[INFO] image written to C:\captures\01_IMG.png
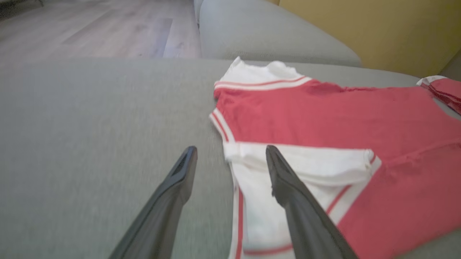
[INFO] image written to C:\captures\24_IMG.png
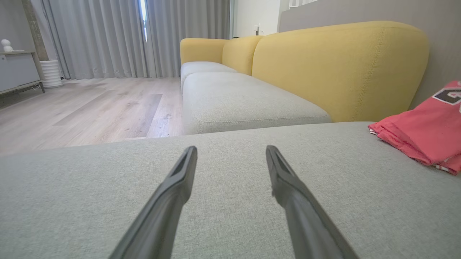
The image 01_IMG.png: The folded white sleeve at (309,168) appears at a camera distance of sixteen centimetres.
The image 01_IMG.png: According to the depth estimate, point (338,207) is fourteen centimetres from the camera.
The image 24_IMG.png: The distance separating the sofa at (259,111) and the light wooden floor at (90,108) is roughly one hundred seventy-four centimetres.
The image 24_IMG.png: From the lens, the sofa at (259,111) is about sixty-two centimetres away.
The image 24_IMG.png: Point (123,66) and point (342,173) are three hundred seventy-six centimetres apart.
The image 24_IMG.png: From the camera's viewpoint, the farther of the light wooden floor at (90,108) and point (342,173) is the light wooden floor at (90,108).
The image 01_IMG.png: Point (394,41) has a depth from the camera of fifty-eight centimetres.
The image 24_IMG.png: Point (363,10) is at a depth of eighty-five centimetres.
